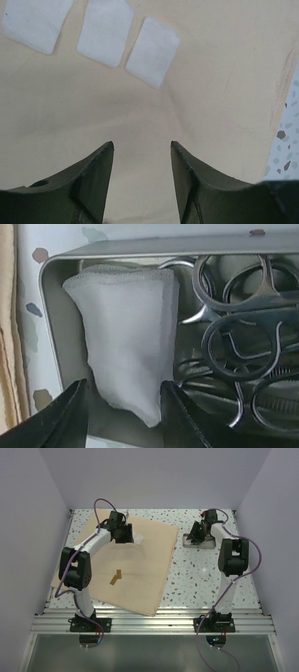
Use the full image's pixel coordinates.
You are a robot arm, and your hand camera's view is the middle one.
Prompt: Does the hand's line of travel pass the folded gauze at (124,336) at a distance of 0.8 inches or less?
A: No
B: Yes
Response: B

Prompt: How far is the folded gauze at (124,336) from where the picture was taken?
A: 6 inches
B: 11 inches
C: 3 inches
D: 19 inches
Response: A

